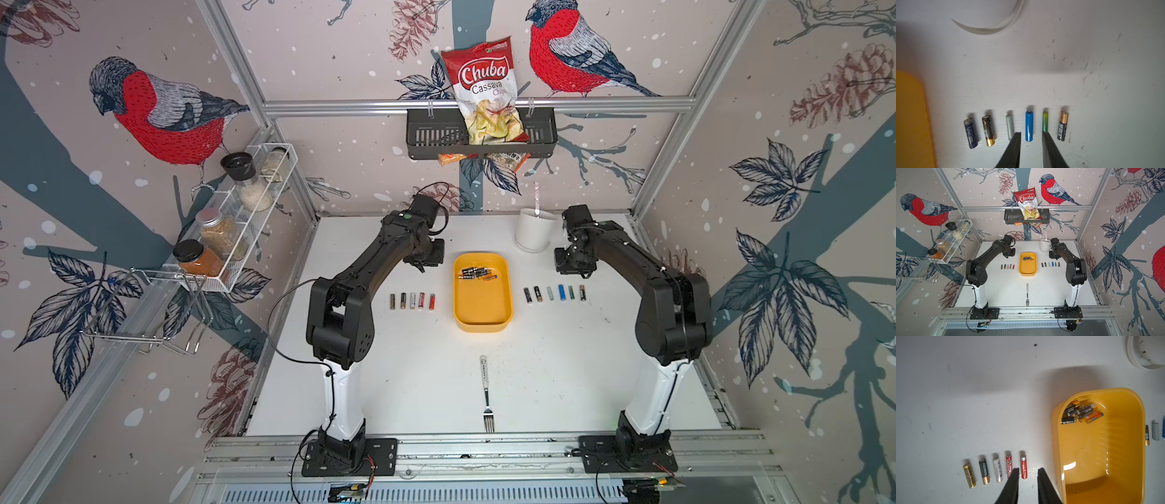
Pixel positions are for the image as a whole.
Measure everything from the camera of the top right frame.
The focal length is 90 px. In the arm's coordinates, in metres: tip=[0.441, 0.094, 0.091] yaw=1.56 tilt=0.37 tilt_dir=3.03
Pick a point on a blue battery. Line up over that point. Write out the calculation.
Blue battery: at (1029, 126)
Going straight down, the gripper lands at: (1029, 110)
Error right in the image ~ 0.000 m
Error up in the image ~ -0.024 m
Image right, in the arm's axes = (cos(yaw), sin(yaw)) = (cos(1.56), sin(1.56)) = (0.011, 1.000)
Image up, in the arm's axes = (-sin(yaw), cos(yaw)) = (-1.000, 0.011)
Move = error right * image right + error up * image up = 0.000 * (0.011, 1.000) + (-0.024) * (-1.000, 0.011) = (0.024, 0.000) m
New position = tip + move = (0.441, 0.094) + (0.024, 0.000) = (0.465, 0.094) m
Length of the move = sqrt(0.024**2 + 0.000**2) = 0.024 m
Lined up before the move (within 0.02 m)? 0.024 >= 0.02, so no
